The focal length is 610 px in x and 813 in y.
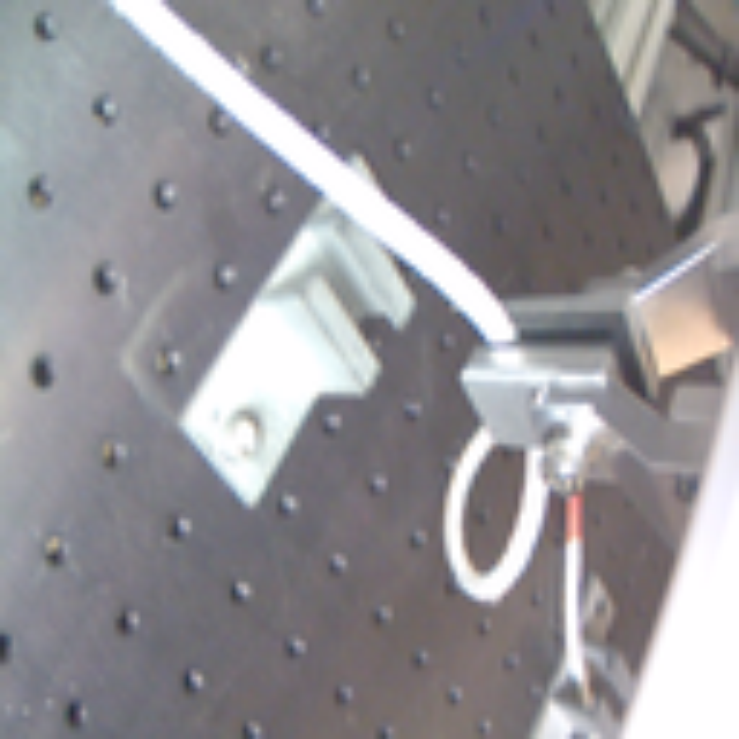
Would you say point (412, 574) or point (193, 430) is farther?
point (412, 574)

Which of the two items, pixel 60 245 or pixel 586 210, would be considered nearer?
pixel 60 245

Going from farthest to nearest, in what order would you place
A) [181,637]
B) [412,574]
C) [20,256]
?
[412,574], [181,637], [20,256]

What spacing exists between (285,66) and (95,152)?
68 millimetres

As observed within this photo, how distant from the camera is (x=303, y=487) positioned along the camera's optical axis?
0.192m

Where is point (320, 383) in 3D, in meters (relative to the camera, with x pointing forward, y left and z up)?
(0.187, 0.014, -0.002)

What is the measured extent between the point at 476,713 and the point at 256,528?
121mm

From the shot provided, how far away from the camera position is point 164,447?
16.5 centimetres

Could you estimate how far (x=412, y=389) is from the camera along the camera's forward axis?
0.221 meters

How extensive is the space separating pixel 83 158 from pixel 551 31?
9.01 inches

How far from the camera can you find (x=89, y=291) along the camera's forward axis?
0.153m

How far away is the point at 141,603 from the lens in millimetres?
160

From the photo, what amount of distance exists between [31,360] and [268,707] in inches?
4.19

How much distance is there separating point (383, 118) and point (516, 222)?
7.6cm

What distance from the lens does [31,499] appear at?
0.142 metres

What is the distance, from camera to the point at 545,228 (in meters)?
0.274

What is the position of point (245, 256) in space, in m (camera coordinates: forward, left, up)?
(0.181, 0.036, 0.027)

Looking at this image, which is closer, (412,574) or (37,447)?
(37,447)

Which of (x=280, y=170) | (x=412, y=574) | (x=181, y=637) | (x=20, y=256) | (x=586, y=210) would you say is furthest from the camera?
(x=586, y=210)

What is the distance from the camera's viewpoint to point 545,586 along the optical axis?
0.267 meters

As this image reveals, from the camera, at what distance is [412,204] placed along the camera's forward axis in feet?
0.731

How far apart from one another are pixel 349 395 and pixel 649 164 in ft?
0.805

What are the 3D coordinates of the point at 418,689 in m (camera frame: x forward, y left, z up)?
(0.221, -0.020, -0.090)
